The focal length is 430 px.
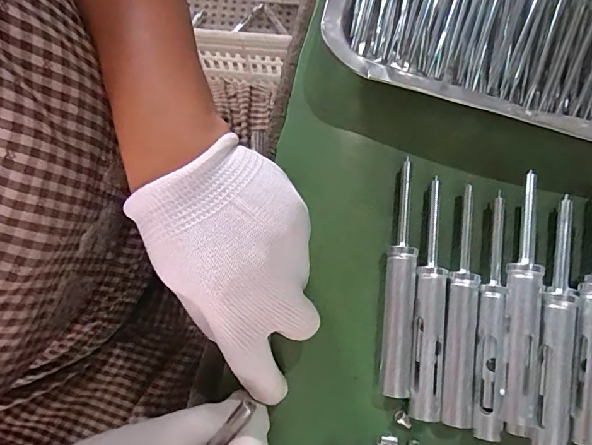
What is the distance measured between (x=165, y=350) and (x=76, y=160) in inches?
9.89

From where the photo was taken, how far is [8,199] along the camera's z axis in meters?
0.198

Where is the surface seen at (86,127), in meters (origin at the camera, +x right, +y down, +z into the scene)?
(-0.112, -0.051, 0.231)

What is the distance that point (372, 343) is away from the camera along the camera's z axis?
0.264 meters

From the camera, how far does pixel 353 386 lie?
264 mm

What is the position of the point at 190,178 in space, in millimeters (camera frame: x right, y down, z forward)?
(-51, -21, 207)

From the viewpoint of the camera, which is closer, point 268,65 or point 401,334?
point 401,334

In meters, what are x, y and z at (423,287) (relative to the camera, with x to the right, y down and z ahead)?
(0.078, 0.039, 0.262)

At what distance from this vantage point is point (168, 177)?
0.674 feet

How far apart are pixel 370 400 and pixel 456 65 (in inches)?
9.06

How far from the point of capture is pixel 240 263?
0.203 metres

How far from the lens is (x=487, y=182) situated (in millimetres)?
294

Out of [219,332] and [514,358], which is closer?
[219,332]

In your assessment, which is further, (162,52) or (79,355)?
(79,355)

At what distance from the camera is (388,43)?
1.004 feet

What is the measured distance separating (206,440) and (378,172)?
0.190 metres

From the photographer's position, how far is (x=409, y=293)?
0.264 m

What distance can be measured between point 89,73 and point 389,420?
261 mm

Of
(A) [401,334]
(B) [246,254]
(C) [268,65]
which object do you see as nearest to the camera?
(B) [246,254]

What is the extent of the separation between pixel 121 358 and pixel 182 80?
282 mm

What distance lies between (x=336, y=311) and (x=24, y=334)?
176 mm

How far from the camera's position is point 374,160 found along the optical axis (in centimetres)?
29.0

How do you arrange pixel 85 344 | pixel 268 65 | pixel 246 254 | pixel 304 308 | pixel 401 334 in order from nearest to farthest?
pixel 246 254 → pixel 304 308 → pixel 401 334 → pixel 85 344 → pixel 268 65
